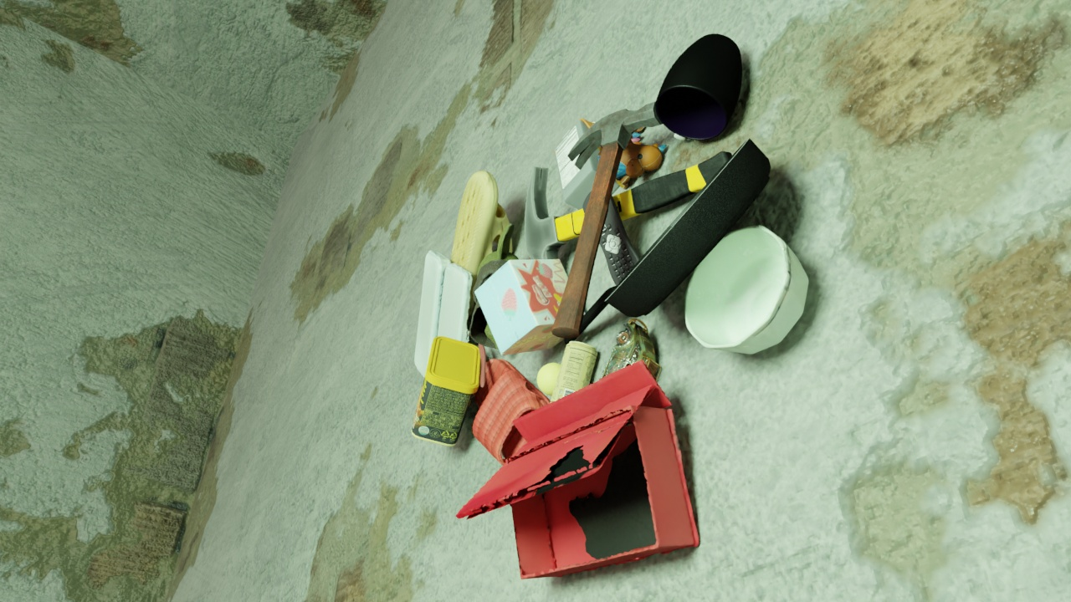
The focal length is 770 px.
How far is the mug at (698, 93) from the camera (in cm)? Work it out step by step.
Endpoints: (727, 36), (680, 135)
Real size ≈ 12.5 cm
Size in the image = √((727 - 680)² + (135 - 36)²) = 110 px
Distance = focal length · real size / size in the image = 770 · 12.5 / 110 = 87.5 cm
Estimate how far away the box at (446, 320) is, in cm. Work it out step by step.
Endpoints: (438, 253), (424, 376)
Real size ≈ 19.6 cm
Size in the image = √((438 - 424)² + (376 - 253)²) = 124 px
Distance = focal length · real size / size in the image = 770 · 19.6 / 124 = 121.7 cm
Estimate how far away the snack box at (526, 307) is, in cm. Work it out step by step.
Endpoints: (520, 259), (520, 352)
Real size ≈ 11.7 cm
Size in the image = 352 - 259 = 93 px
Distance = focal length · real size / size in the image = 770 · 11.7 / 93 = 96.9 cm
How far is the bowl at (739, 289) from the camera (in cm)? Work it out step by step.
Endpoints: (749, 227), (749, 354)
Real size ≈ 11.4 cm
Size in the image = 354 - 227 = 127 px
Distance = focal length · real size / size in the image = 770 · 11.4 / 127 = 69.1 cm
